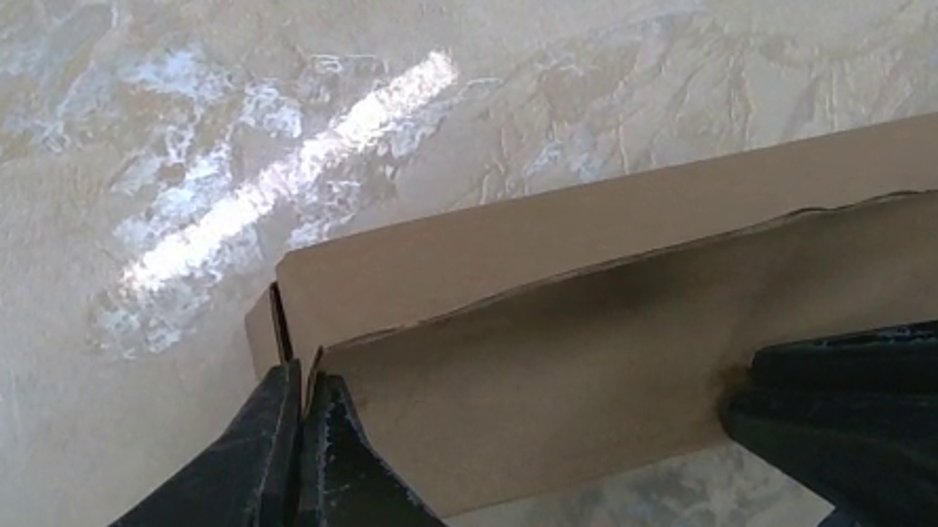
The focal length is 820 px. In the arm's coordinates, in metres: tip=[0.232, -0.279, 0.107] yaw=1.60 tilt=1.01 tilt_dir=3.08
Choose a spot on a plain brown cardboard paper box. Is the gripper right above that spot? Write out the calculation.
Plain brown cardboard paper box: pixel (546, 342)
Spot straight below the gripper: (275, 391)
Gap right in the picture ≈ 0.050 m
Gap up in the picture ≈ 0.010 m
Picture right, in the arm's axes = (cos(yaw), sin(yaw)) = (cos(1.60), sin(1.60)) = (-0.029, 1.000)
Picture up, in the arm's axes = (-sin(yaw), cos(yaw)) = (-1.000, -0.029)
Move = gap right × picture right + gap up × picture up = 0.050 × (-0.029, 1.000) + 0.010 × (-1.000, -0.029) = (-0.011, 0.050) m
Target = tip + move = (0.232, -0.279) + (-0.011, 0.050) = (0.221, -0.229) m
Length of the move = √((-0.011)² + 0.050²) = 0.051 m
Lined up (within 0.02 m)? 0.051 ≥ 0.02, so no
